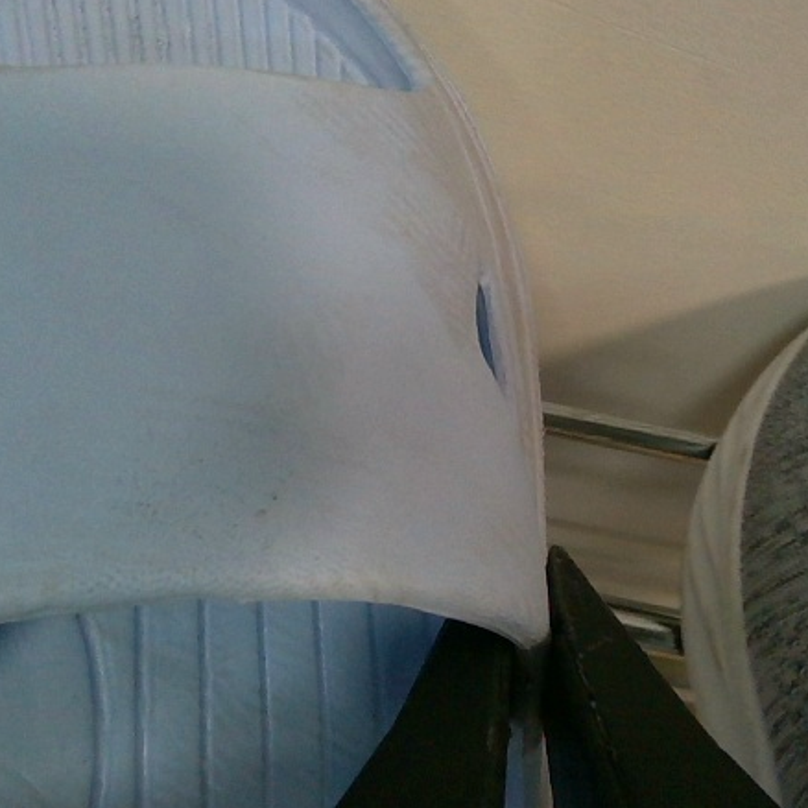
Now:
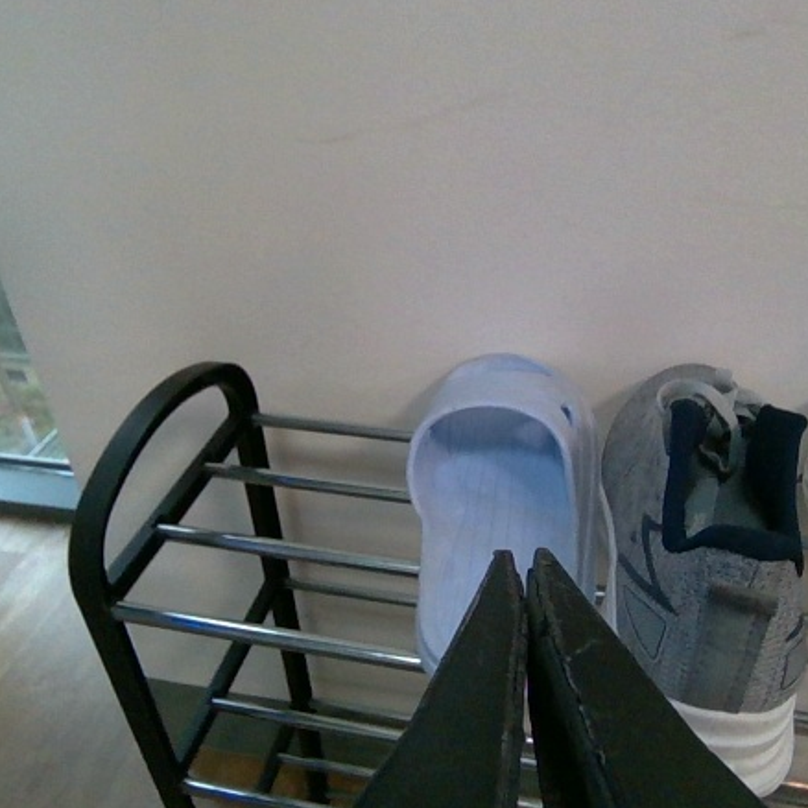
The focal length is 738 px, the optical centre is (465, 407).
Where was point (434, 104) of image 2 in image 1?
out of view
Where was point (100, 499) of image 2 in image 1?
out of view
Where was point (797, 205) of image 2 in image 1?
out of view
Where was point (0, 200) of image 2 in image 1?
out of view
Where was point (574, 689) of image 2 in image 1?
on the gripper
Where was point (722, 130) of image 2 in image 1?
out of view
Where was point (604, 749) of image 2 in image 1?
on the gripper
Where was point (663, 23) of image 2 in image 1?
out of view
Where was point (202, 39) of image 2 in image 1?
out of view
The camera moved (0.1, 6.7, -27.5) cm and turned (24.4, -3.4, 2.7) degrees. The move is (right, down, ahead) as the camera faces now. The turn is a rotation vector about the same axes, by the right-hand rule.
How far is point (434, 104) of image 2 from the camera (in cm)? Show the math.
Match in image 1: out of view, so can't triangulate
Estimated depth ≈ 41.2 cm
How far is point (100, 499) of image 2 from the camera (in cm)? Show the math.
Match in image 1: out of view, so can't triangulate
Estimated depth ≈ 36.7 cm
